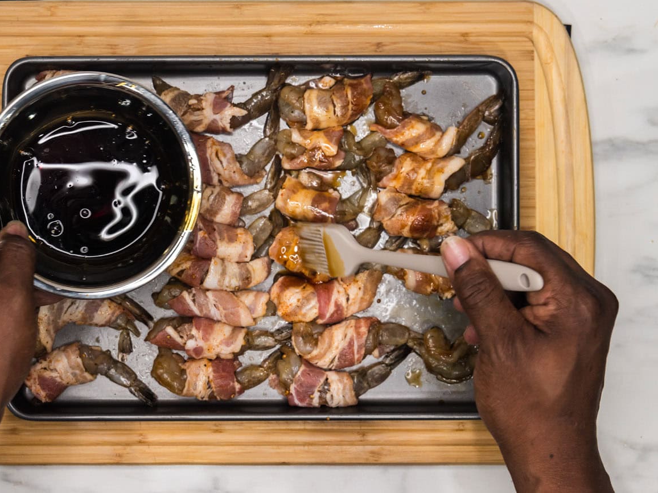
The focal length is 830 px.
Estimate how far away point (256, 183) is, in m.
0.630
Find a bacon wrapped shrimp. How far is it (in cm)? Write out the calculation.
Pixel: (212, 337)
Edge pixels: (148, 334), (288, 339)
Span in the image = √((288 − 148)² + (339 − 334)²) = 140 px
Physical span ≈ 10.4 cm
Distance from the camera = focal length × physical span ÷ span in the image = 830 × 10.4 ÷ 140 = 61.7 cm
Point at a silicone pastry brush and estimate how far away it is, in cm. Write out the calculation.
Pixel: (351, 253)
Edge pixels: (299, 244), (542, 282)
Span in the image = √((542 − 299)² + (282 − 244)²) = 246 px
Physical span ≈ 17.8 cm
Distance from the camera = focal length × physical span ÷ span in the image = 830 × 17.8 ÷ 246 = 60.1 cm
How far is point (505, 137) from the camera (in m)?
0.609
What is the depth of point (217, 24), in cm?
62.2
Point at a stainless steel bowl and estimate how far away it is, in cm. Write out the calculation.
Pixel: (82, 266)
Edge pixels: (6, 107), (170, 263)
Span in the image = √((170 − 6)² + (263 − 107)²) = 226 px
Physical span ≈ 15.1 cm
Distance from the camera = focal length × physical span ÷ span in the image = 830 × 15.1 ÷ 226 = 55.5 cm
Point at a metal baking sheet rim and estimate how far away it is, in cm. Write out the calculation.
Pixel: (237, 405)
Edge pixels: (161, 421), (416, 58)
Span in the image = √((416 − 161)² + (421 − 58)²) = 444 px
Physical span ≈ 31.9 cm
Distance from the camera = focal length × physical span ÷ span in the image = 830 × 31.9 ÷ 444 = 59.6 cm
